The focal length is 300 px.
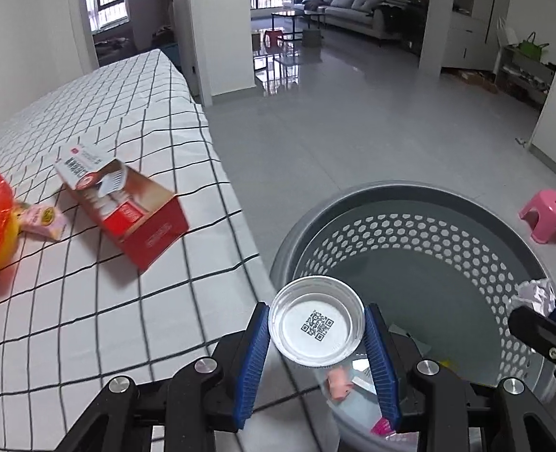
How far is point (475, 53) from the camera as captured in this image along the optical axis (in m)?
2.530

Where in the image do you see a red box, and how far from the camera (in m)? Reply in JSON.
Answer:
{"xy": [134, 213], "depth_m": 0.190}

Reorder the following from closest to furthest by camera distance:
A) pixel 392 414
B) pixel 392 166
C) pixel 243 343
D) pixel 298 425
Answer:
pixel 392 414 → pixel 243 343 → pixel 298 425 → pixel 392 166

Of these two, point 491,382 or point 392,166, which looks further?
point 392,166

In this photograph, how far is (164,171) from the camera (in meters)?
0.284

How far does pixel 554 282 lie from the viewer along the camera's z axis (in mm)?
889

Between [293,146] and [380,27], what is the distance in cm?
316.6

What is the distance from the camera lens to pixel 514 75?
91.51 inches

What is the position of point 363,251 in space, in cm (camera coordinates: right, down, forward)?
(9.9, 2.9, 33.2)

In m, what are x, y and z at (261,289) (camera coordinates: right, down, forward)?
(-0.011, 0.039, 0.180)

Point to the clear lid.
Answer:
[317, 321]

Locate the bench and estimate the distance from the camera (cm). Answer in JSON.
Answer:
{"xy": [77, 337], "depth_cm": 16.4}

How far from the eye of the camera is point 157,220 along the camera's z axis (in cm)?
19.4

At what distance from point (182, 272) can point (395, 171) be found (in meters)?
1.481

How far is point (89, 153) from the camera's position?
10.44 inches

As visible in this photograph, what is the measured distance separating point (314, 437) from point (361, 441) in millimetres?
31

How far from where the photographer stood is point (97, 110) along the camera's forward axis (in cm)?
46.3

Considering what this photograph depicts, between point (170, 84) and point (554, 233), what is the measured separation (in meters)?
1.731

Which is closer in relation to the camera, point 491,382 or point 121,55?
point 491,382

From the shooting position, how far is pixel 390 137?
1713mm
